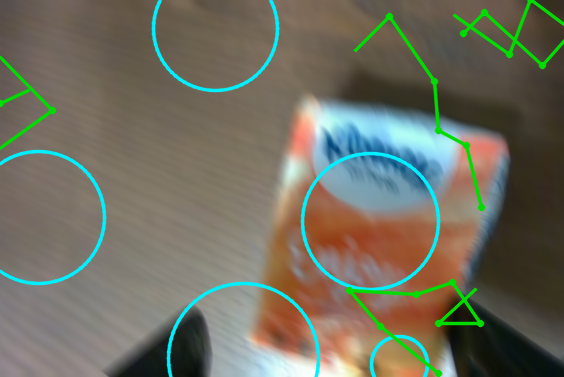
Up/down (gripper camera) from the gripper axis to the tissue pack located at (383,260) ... Up
